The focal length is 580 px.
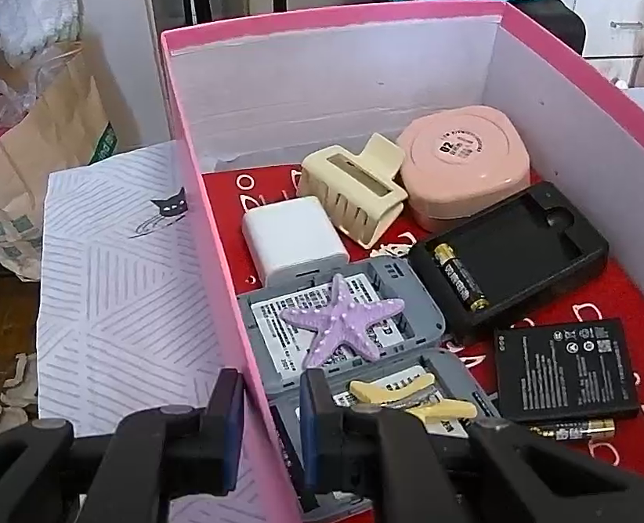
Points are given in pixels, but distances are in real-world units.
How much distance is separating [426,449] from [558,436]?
0.165 metres

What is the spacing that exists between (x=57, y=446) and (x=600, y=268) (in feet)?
0.863

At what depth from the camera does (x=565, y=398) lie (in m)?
0.230

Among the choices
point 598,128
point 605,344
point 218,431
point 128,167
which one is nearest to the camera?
point 218,431

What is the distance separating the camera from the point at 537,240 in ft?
0.912

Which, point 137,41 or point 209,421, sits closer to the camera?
point 209,421

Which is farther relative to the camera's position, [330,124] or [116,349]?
[330,124]

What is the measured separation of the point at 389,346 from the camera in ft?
0.839

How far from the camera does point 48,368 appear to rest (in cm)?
25.4

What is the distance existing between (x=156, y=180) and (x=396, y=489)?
0.307 meters

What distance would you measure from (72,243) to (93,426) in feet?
0.387

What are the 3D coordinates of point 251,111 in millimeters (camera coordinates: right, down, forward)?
(-39, -83, 315)

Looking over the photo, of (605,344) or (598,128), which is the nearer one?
(605,344)

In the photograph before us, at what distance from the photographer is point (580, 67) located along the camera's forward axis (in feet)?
0.892

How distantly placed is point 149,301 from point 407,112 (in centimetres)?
18.8

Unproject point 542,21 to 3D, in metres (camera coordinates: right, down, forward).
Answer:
(0.379, -0.399, 0.878)

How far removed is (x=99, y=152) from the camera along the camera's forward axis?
948mm

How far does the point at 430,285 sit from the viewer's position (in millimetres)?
283

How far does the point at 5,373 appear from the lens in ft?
3.130

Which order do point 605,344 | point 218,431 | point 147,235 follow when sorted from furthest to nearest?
point 147,235 → point 605,344 → point 218,431

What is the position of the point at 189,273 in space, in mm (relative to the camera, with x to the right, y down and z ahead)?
(-68, 6, 295)

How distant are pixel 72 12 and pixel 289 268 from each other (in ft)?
2.915

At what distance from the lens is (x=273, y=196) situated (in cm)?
32.1
